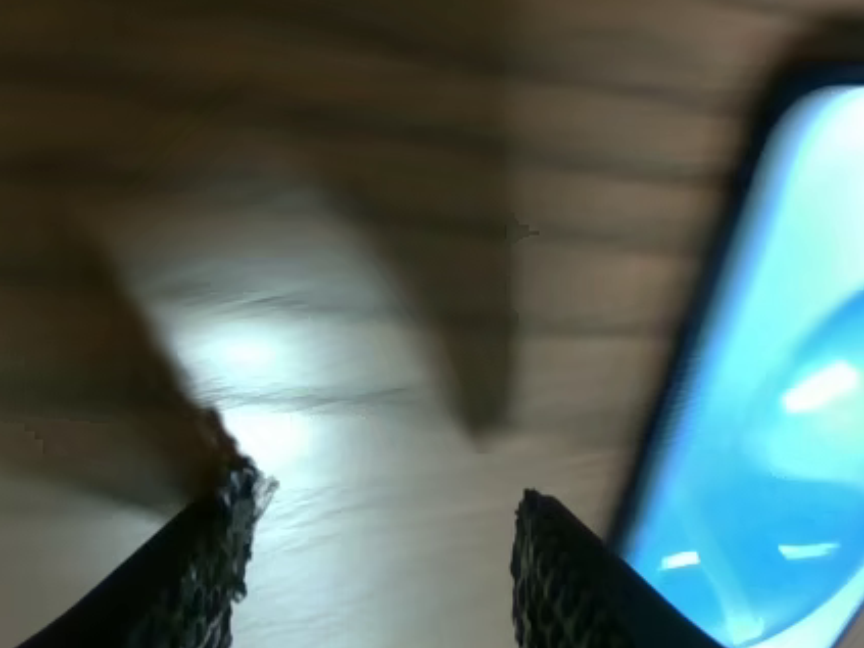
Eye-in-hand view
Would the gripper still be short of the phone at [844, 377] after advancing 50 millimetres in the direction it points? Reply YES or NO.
NO
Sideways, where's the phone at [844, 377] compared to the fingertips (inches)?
right: 3.1 inches
